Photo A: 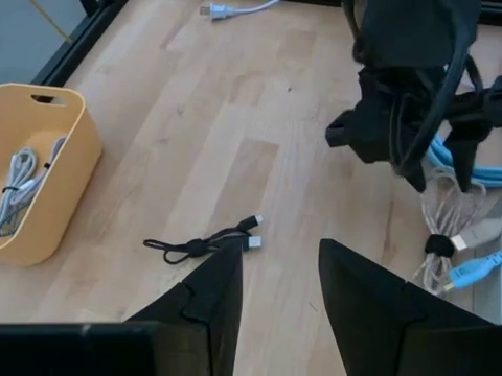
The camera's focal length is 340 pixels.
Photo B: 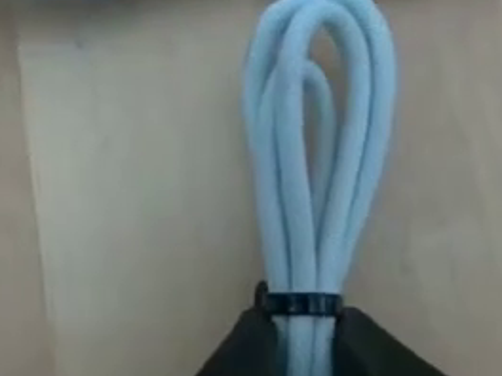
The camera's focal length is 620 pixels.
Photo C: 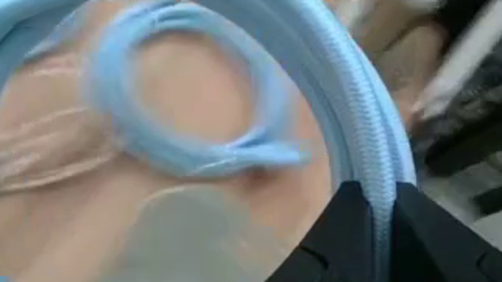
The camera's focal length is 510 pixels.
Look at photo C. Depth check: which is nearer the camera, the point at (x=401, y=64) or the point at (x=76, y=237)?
That would be the point at (x=76, y=237).
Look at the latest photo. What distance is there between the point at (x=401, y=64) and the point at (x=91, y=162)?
They're about 0.268 meters apart.
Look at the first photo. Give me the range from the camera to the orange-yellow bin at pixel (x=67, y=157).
Its depth is about 0.360 meters.
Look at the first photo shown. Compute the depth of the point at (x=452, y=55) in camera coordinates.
About 0.198 meters from the camera.
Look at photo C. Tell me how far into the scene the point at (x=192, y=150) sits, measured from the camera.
Estimated at 0.321 meters.
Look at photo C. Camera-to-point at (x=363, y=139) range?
Around 0.096 meters.
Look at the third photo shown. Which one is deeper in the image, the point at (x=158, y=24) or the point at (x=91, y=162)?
The point at (x=158, y=24) is further away.
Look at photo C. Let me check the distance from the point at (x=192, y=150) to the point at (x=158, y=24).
Roughly 0.098 meters in a straight line.
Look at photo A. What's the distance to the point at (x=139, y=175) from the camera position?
It's 0.420 meters away.
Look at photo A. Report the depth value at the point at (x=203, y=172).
0.414 meters or so.
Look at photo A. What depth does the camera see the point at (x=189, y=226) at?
That's 0.381 meters.
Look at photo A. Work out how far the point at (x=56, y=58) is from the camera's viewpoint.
Somewhere near 0.514 meters.
